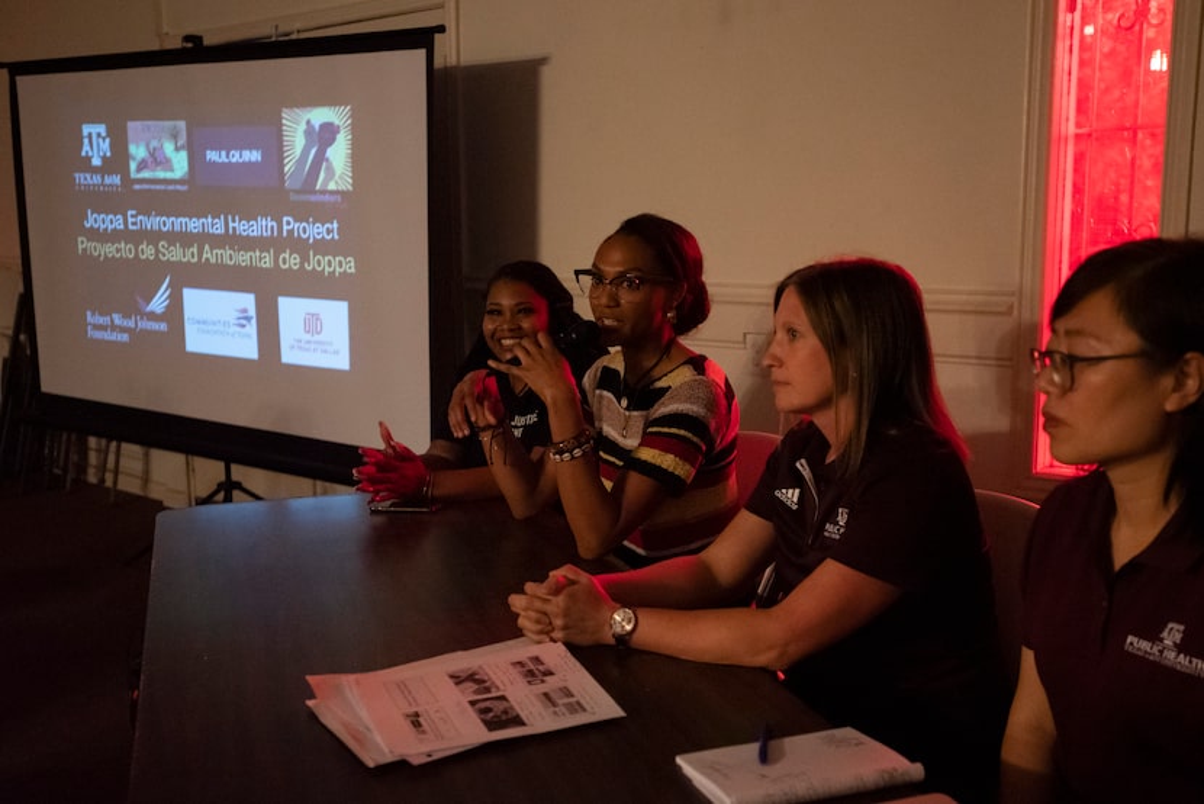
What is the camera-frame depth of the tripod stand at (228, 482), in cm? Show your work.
Edges: (194, 502), (264, 497)
Real size across the view ≈ 30.0 cm
Apparent size = √((264 - 194)² + (502 - 497)²) = 70 px
Focal length ≈ 1130 px
Depth = focal length · real size / apparent size = 1130 · 30.0 / 70 = 484.3 cm
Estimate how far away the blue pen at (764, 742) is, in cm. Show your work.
Edges: (765, 725), (762, 765)
Real size across the view ≈ 4.3 cm
Apparent size = √((765 - 762)² + (765 - 725)²) = 40 px
Depth = focal length · real size / apparent size = 1130 · 4.3 / 40 = 121.5 cm
